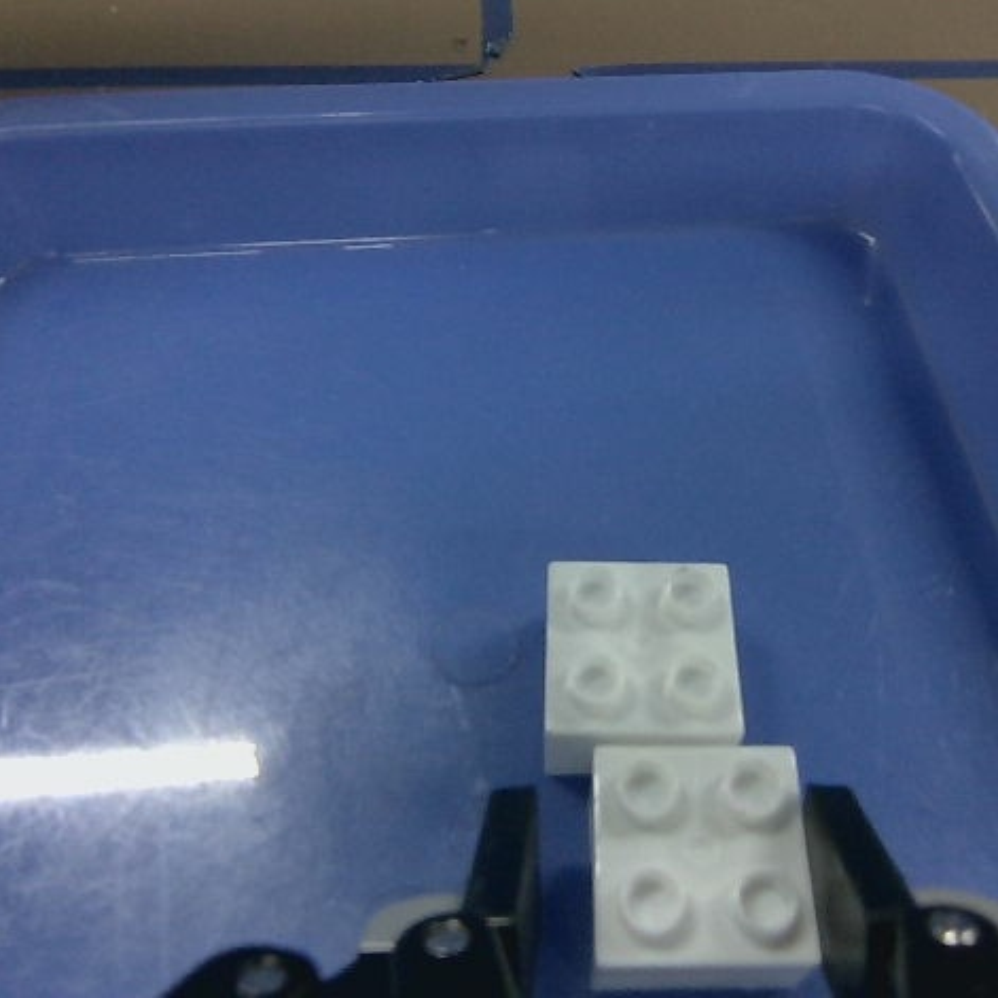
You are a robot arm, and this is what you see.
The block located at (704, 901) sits 0.019 m from the gripper's fingertips.
